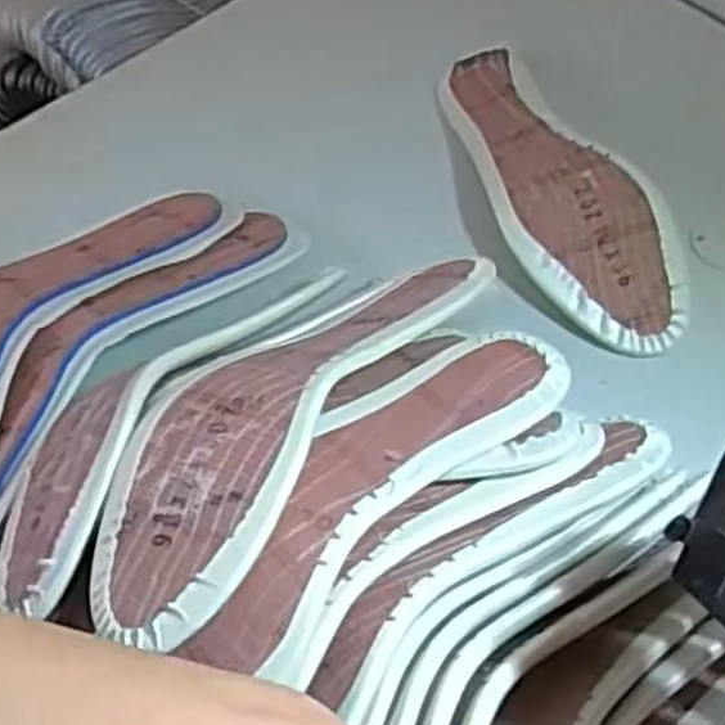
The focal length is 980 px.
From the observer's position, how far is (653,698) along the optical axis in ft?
1.118

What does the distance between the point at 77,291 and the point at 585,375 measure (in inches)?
9.60

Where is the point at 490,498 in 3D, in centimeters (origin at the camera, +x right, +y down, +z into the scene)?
(4.7, 5.0, 35.6)

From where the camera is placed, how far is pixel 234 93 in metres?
0.601

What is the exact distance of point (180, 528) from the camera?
1.068 feet

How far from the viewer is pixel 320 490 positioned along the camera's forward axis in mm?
336

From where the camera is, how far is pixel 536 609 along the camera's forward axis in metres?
0.350

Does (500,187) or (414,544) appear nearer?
(414,544)

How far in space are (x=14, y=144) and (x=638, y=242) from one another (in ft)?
1.186

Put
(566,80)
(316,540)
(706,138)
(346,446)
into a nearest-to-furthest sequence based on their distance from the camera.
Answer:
1. (316,540)
2. (346,446)
3. (706,138)
4. (566,80)

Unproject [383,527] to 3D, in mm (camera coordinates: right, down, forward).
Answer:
(8, 58, 343)

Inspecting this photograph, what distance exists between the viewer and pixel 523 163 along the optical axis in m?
0.497

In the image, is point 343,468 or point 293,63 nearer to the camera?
point 343,468

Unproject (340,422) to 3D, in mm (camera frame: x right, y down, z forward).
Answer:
(-8, 22, 366)

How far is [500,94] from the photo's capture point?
544mm

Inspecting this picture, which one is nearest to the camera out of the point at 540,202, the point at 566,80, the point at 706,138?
the point at 540,202

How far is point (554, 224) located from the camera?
472 millimetres

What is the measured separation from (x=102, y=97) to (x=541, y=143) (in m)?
0.274

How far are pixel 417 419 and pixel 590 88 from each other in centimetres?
30.1

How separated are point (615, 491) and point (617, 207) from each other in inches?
6.75

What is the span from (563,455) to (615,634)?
70 mm

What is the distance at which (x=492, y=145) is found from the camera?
51.9 centimetres
